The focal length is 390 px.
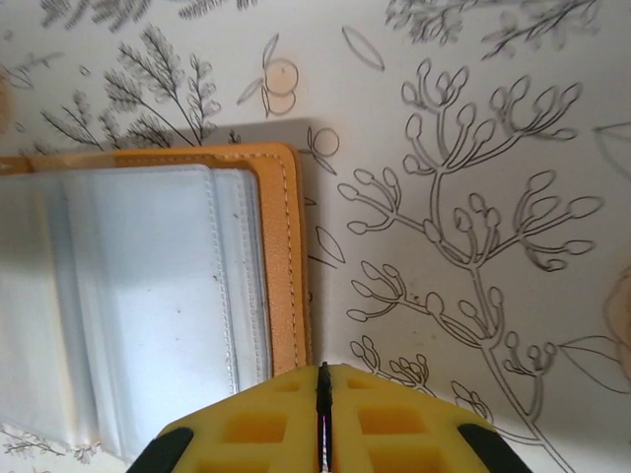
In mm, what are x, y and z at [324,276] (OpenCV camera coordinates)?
(2, 11, 102)

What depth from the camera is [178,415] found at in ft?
0.375

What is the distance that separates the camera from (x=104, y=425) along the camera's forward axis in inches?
5.07

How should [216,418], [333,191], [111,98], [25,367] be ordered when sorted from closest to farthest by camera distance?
1. [216,418]
2. [333,191]
3. [111,98]
4. [25,367]

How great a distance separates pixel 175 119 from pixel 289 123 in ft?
0.118

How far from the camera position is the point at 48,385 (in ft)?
0.440

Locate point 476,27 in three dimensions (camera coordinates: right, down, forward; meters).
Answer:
(0.033, -0.044, 0.080)

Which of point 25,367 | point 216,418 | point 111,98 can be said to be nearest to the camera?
point 216,418

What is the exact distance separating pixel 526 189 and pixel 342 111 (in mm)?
45

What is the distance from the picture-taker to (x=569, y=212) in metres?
0.079

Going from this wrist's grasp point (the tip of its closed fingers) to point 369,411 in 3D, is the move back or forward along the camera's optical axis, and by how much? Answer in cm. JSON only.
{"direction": "back", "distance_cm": 2.2}

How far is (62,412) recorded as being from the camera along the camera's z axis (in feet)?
0.440

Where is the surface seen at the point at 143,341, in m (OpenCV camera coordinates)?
(-0.051, 0.031, 0.112)

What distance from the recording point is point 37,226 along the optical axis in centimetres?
12.0

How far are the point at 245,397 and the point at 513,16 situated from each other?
9.3 centimetres

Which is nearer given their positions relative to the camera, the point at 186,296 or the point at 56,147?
the point at 186,296

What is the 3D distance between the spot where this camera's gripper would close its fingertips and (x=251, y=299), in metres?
0.027

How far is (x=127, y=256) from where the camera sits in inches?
4.24

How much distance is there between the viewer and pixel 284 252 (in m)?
0.095

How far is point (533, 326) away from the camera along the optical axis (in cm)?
8.5

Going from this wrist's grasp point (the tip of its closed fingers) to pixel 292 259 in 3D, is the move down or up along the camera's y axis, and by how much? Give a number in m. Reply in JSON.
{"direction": "up", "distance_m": 0.030}

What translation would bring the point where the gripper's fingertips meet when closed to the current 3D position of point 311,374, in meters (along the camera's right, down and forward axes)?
(-0.003, -0.005, -0.009)

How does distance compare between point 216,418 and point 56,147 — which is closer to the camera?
point 216,418

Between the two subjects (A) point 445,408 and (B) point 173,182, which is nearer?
(A) point 445,408

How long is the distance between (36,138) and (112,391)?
90 millimetres

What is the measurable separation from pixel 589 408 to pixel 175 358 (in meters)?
0.104
